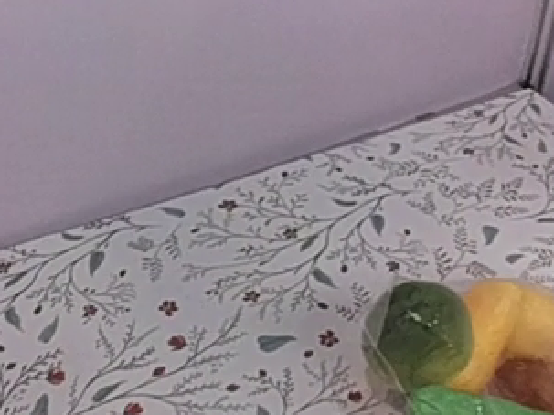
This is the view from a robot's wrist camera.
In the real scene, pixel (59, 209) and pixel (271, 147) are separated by 24.7 centimeters, point to point.
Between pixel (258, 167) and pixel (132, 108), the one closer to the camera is pixel (132, 108).
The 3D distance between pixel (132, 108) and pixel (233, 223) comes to 15.3 centimeters.
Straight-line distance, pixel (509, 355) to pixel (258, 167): 37.5 centimeters.
